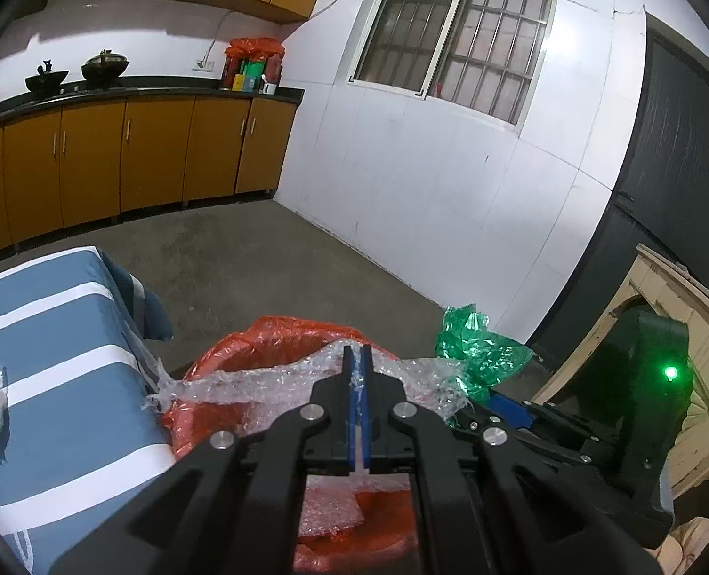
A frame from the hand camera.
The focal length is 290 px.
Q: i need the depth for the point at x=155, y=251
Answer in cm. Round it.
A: Approx. 116 cm.
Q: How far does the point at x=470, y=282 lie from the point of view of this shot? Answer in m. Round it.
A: Approx. 1.33 m.
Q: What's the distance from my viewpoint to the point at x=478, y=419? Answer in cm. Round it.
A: Approx. 15 cm.
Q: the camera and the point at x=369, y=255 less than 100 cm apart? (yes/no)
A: No.
